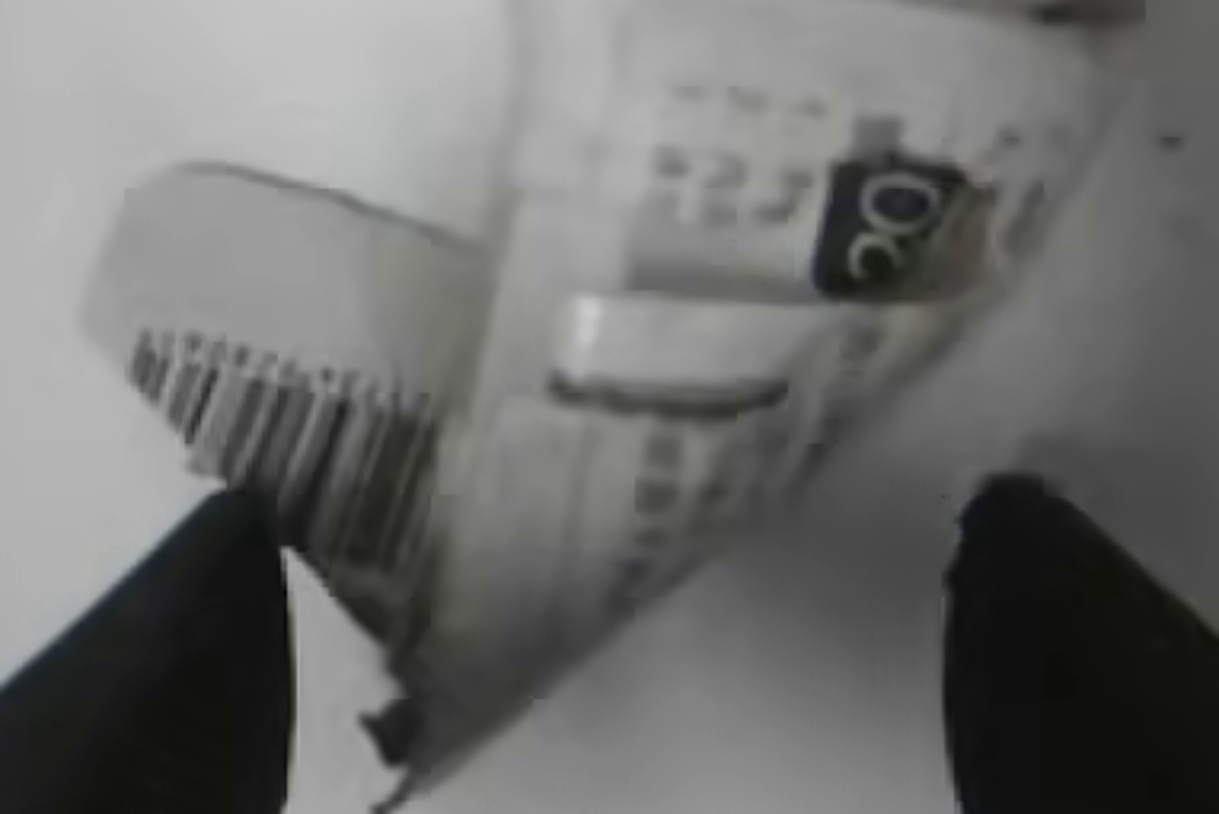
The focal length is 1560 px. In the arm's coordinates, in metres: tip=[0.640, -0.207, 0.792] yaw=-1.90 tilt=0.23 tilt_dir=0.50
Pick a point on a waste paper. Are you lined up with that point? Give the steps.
Waste paper: pixel (732, 148)
Going straight down, the gripper lands at: (635, 584)
Gap right in the image ≈ 0.006 m
Gap up in the image ≈ 0.035 m
Image right, in the arm's axes = (cos(yaw), sin(yaw)) = (cos(-1.90), sin(-1.90)) = (-0.323, -0.946)
Image up, in the arm's axes = (-sin(yaw), cos(yaw)) = (0.946, -0.323)
Move = gap right · image right + gap up · image up = 0.006 · (-0.323, -0.946) + 0.035 · (0.946, -0.323) = (0.031, -0.017) m
New position = tip + move = (0.640, -0.207) + (0.031, -0.017) = (0.671, -0.224) m
Distance to move = √(0.031² + (-0.017)²) = 0.035 m
Lined up (within 0.02 m)? 0.035 ≥ 0.02, so no
